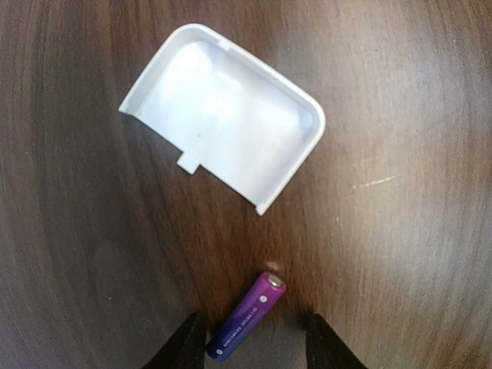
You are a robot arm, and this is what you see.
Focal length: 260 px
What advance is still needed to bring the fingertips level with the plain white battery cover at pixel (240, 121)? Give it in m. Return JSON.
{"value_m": 0.02}
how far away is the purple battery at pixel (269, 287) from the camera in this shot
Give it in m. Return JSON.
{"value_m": 0.09}
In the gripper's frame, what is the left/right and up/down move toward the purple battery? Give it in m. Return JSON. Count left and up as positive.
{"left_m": 0.00, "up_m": 0.02}
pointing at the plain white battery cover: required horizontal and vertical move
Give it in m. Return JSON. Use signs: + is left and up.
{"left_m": 0.01, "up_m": 0.07}
